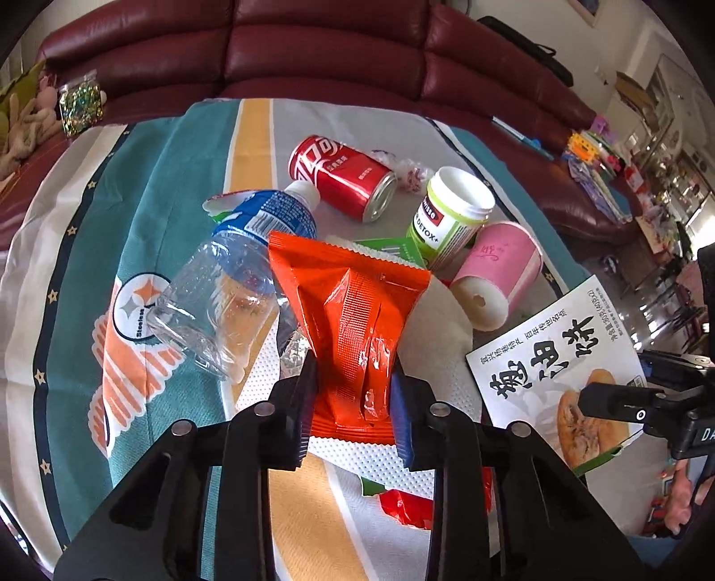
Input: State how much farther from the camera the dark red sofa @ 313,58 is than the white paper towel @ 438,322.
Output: Around 48.7 cm, I think.
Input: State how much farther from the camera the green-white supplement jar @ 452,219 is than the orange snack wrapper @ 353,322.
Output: Around 7.5 cm, I think.
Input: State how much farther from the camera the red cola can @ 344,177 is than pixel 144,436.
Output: Around 10.3 cm, I think.
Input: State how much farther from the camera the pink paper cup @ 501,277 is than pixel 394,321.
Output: Around 7.0 cm, I think.
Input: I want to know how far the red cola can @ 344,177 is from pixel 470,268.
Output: Somewhere around 12.7 cm.
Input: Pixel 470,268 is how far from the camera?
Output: The depth is 18.8 cm.
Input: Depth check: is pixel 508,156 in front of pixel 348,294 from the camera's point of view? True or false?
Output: False.
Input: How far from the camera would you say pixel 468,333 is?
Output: It's roughly 16.6 cm from the lens.
